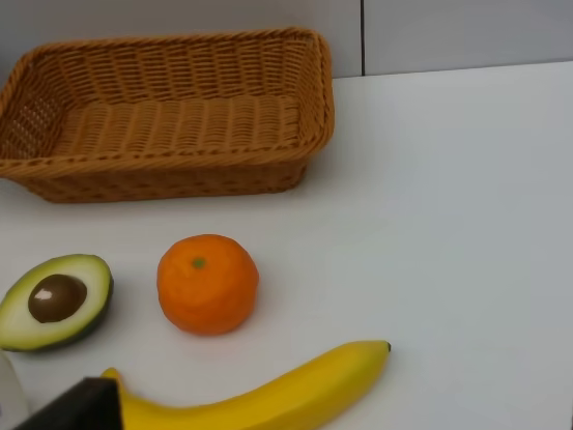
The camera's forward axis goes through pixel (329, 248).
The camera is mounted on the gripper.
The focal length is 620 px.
Find x, y, z, in millimeters, such that the avocado is at the fingertip point plus (x, y, z) along the camera axes x right, y up, z forward.
(-191, -6, 310)
